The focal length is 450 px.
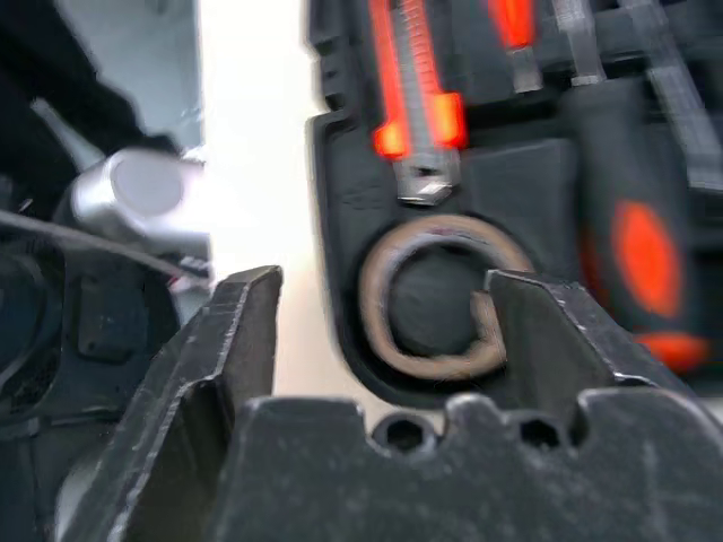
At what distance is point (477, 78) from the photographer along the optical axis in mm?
161

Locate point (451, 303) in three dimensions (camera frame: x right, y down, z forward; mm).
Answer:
(29, 11, 137)

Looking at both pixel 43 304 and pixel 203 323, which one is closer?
pixel 203 323

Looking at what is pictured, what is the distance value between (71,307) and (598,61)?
31.3cm

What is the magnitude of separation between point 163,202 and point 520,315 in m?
0.360

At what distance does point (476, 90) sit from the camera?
161 millimetres

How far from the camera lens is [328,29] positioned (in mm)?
180

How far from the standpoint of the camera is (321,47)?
180 mm

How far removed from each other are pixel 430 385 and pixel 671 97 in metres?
0.120

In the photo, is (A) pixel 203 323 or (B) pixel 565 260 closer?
(A) pixel 203 323

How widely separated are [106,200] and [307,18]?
9.76 inches

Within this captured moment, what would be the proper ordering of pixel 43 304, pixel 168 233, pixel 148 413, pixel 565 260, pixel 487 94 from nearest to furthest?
1. pixel 148 413
2. pixel 565 260
3. pixel 487 94
4. pixel 43 304
5. pixel 168 233

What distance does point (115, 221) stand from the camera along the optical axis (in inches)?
13.92

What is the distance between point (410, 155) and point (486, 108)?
34 mm

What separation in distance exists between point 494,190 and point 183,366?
11.4cm

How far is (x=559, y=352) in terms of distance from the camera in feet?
0.249

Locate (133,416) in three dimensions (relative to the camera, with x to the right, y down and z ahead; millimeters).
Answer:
(-30, 20, 61)

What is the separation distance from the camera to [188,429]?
0.061m

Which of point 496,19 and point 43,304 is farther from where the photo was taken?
point 43,304

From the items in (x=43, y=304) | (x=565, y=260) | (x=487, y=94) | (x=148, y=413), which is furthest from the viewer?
(x=43, y=304)

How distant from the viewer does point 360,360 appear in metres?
0.129

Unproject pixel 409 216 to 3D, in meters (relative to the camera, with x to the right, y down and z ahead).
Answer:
(0.018, -0.018, 0.151)

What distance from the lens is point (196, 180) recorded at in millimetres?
427
